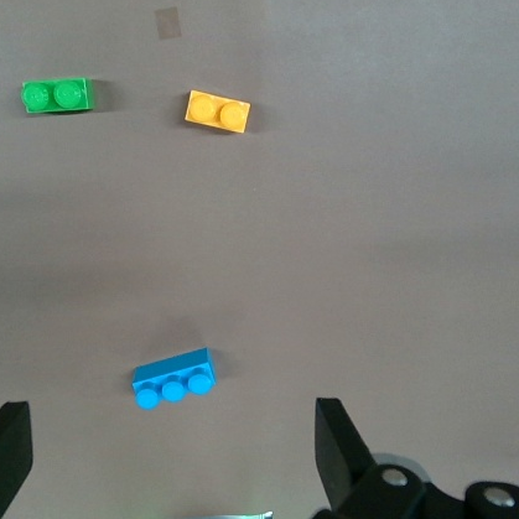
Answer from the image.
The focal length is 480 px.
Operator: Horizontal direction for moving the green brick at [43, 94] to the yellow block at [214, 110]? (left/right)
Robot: Right.
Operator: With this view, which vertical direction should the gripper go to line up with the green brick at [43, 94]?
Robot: Up.
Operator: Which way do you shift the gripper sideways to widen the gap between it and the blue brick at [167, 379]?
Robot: Right.
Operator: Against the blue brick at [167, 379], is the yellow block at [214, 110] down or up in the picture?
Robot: Up.
